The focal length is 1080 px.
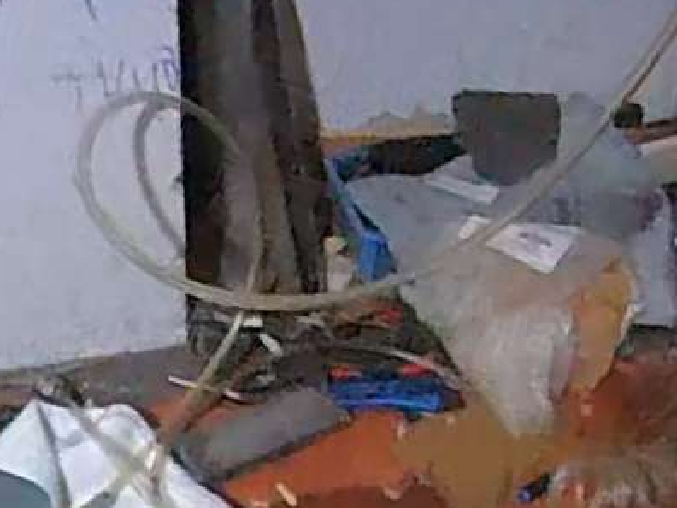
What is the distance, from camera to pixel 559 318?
0.95 metres

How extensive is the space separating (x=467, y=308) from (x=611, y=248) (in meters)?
0.17

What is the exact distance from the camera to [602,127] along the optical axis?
1.22 m

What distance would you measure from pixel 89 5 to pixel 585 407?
0.54 metres

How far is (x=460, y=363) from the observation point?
38.94 inches

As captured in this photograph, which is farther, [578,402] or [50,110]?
[578,402]

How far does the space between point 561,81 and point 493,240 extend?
0.27 meters

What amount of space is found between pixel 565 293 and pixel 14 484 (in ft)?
1.66

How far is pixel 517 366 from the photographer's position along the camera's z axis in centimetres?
94.6

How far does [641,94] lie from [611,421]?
16.98 inches

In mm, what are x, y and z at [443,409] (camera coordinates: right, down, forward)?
(95, 140, 963)

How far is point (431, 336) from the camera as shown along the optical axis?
99.6 centimetres

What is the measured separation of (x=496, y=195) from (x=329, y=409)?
0.29 metres

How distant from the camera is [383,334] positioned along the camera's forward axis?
3.284 feet

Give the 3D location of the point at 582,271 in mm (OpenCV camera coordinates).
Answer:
(235, 16, 1025)

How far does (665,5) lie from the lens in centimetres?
113.2

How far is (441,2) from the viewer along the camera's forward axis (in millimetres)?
1072

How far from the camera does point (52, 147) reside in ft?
2.80

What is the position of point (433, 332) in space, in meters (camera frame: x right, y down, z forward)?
(0.088, 0.073, 0.997)

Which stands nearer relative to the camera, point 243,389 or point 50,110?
point 50,110

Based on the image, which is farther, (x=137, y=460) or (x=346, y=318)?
(x=346, y=318)
